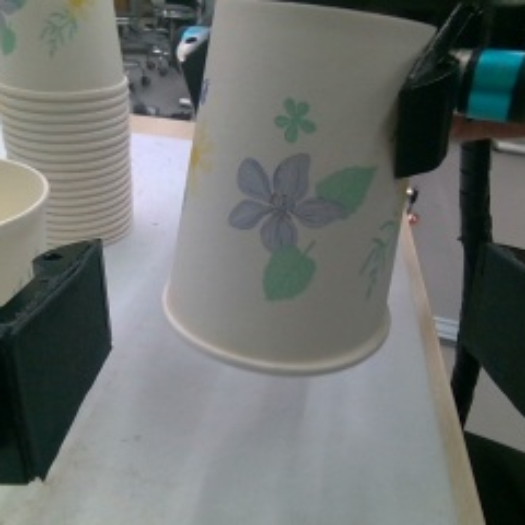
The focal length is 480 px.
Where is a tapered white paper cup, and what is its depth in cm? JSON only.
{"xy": [292, 215], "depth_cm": 10.9}
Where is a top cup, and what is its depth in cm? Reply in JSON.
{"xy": [55, 40], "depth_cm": 23.1}
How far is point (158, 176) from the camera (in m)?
0.398
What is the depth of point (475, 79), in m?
0.103
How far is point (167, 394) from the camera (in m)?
0.206
